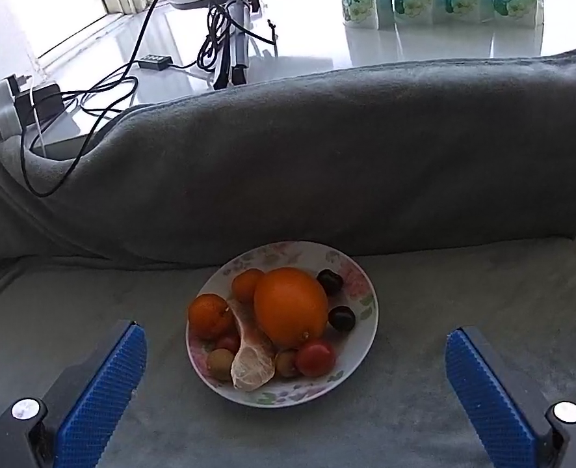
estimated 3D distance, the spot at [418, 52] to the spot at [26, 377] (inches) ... 22.5
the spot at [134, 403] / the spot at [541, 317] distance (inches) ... 15.7
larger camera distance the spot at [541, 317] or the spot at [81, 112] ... spot at [81, 112]
